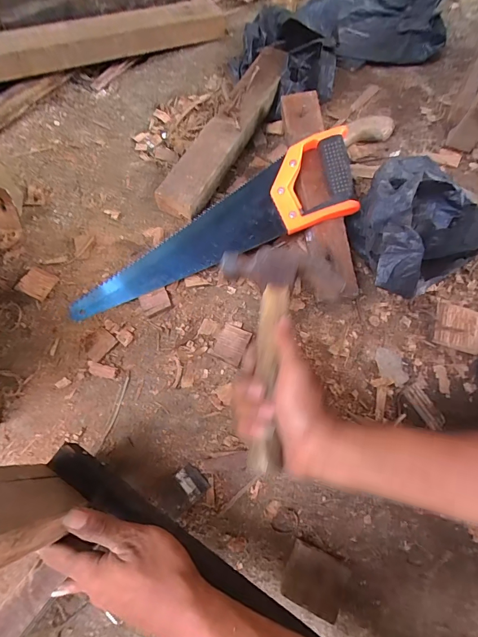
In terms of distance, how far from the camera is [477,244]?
0.437 meters

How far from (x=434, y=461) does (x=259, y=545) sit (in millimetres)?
221

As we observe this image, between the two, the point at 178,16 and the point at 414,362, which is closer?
the point at 414,362

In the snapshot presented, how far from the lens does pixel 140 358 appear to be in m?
0.440

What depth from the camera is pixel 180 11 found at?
1.914 ft

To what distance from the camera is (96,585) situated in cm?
26.8

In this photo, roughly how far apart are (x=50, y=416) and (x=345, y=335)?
15.15 inches

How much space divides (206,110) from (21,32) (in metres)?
0.300

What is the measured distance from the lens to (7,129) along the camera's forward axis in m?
0.562

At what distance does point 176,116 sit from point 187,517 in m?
0.611

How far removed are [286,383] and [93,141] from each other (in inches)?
20.43

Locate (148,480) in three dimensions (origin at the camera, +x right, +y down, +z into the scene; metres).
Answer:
(-0.103, 0.183, 0.390)

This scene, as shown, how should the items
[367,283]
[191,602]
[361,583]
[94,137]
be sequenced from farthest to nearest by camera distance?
[94,137]
[367,283]
[361,583]
[191,602]

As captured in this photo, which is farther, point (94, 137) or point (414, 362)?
point (94, 137)

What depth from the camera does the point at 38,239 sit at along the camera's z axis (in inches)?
19.63

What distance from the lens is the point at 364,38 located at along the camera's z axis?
613 mm

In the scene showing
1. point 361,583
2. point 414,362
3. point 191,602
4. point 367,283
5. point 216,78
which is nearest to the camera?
point 191,602

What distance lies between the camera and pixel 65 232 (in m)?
0.502

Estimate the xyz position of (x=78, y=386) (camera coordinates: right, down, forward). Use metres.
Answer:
(-0.197, 0.084, 0.424)

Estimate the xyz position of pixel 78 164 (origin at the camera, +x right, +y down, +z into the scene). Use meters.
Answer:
(-0.253, -0.243, 0.544)

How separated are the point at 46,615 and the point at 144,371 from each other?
0.262m

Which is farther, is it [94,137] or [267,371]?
[94,137]

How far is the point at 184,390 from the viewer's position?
428 mm
